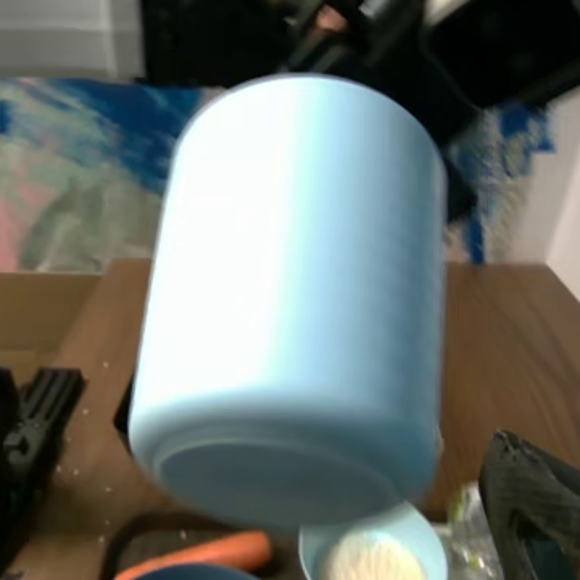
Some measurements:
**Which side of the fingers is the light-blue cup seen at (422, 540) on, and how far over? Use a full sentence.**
The side offset from the fingertips to the light-blue cup seen at (422, 540) works out to 0.167 m right.

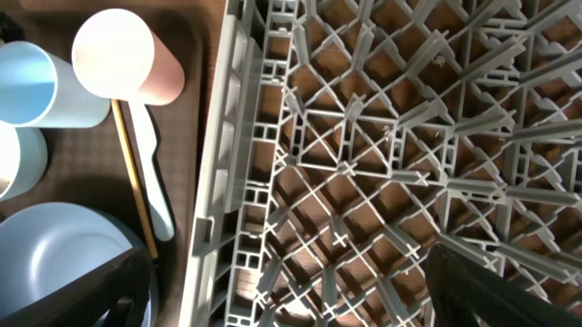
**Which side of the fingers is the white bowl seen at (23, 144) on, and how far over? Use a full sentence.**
The side offset from the fingertips to the white bowl seen at (23, 144) works out to 0.288 m left.

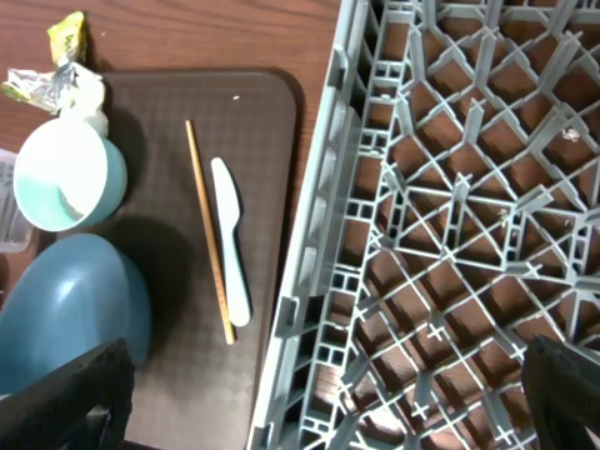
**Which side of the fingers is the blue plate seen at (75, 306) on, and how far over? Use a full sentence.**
The side offset from the fingertips to the blue plate seen at (75, 306) works out to 0.281 m left.

